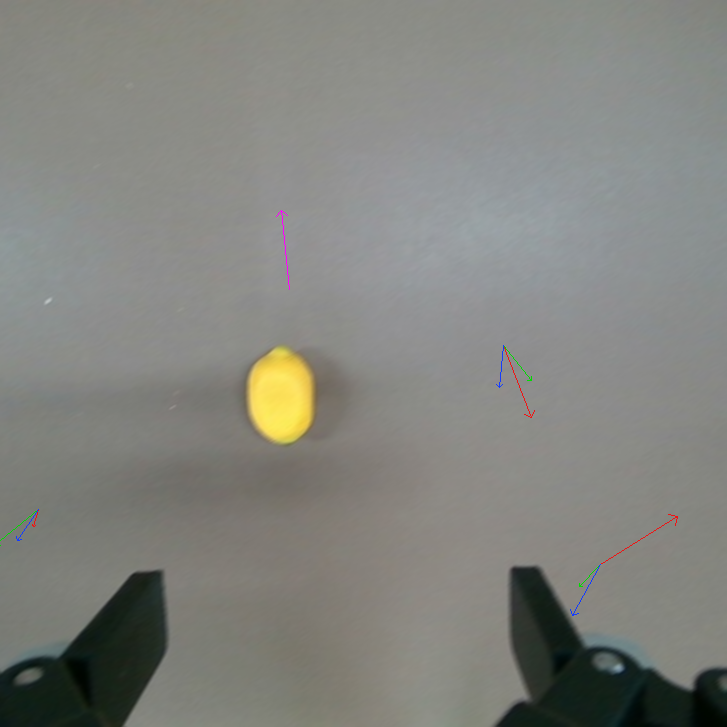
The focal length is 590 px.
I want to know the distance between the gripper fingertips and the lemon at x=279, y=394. 37.5 centimetres.
